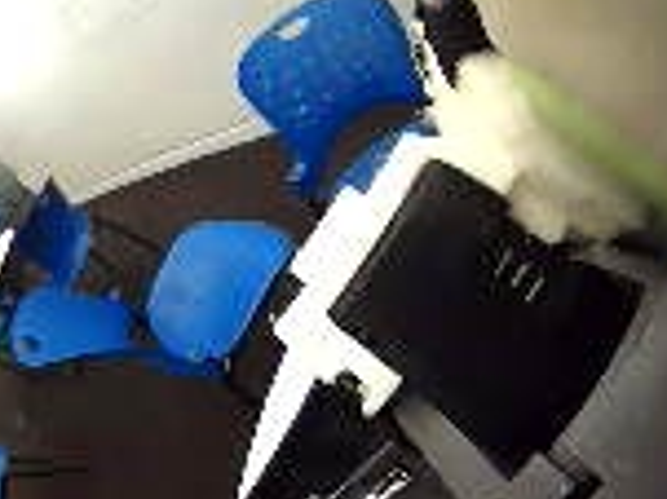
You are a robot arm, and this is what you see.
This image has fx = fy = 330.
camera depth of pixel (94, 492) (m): 1.1
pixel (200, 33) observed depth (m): 1.4
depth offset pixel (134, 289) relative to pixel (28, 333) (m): 1.3
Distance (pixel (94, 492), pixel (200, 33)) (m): 2.4
